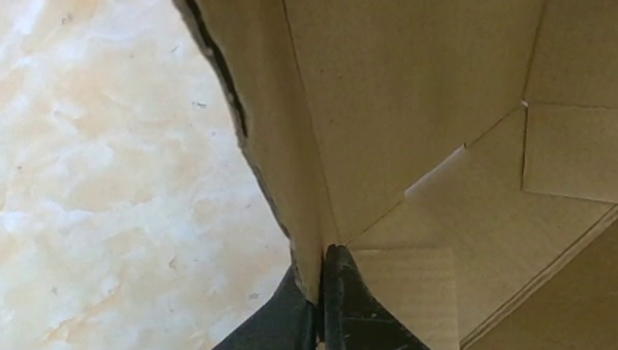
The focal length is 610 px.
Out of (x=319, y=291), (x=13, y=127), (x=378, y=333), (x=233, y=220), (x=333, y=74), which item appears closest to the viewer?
(x=378, y=333)

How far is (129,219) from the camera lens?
22.5 cm

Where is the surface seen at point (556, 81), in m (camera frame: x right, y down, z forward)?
(0.083, -0.031, 0.202)

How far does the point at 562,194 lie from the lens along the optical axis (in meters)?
0.204

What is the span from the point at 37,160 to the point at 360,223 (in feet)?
0.436

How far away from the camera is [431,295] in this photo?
194 mm

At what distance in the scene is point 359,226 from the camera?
0.200 meters

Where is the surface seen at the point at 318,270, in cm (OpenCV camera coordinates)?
(0.2, 2.0, 12.7)

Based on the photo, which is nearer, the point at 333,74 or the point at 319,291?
the point at 319,291

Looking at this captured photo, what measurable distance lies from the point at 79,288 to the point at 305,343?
148 mm

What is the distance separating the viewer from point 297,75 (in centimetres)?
13.0

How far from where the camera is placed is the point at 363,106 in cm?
15.7

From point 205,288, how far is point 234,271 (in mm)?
11

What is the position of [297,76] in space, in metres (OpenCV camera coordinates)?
(-0.003, -0.021, 0.130)

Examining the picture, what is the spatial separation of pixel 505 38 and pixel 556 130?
1.92 inches

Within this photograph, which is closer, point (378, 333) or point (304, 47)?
point (378, 333)

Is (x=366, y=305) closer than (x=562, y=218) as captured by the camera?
Yes

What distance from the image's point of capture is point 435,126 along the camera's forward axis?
188 millimetres

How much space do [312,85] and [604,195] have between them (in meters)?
0.121

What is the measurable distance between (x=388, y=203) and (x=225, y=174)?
6.5 cm

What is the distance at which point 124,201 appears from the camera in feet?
0.752

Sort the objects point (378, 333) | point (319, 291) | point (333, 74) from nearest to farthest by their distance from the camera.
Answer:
point (378, 333) → point (319, 291) → point (333, 74)

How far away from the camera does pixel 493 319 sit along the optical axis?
0.190m
